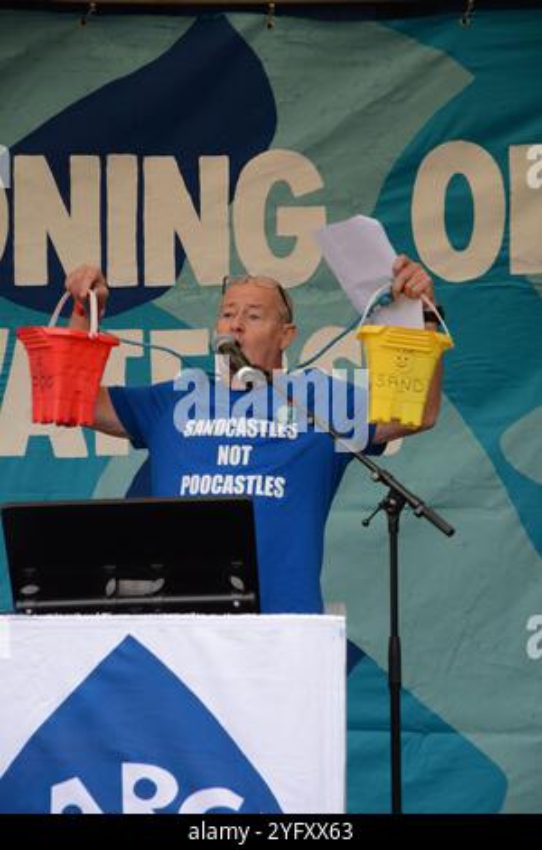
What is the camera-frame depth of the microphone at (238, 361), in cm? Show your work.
Edge pixels: (215, 338), (259, 386)
Real size parallel to the image plane ≈ 14.1 cm
Size in pixels = sqrt((259 - 215)^2 + (386 - 338)^2) = 65 px
Focal length ≈ 3440 px
Depth = focal length * real size / size in pixels = 3440 * 14.1 / 65 = 746.2 cm
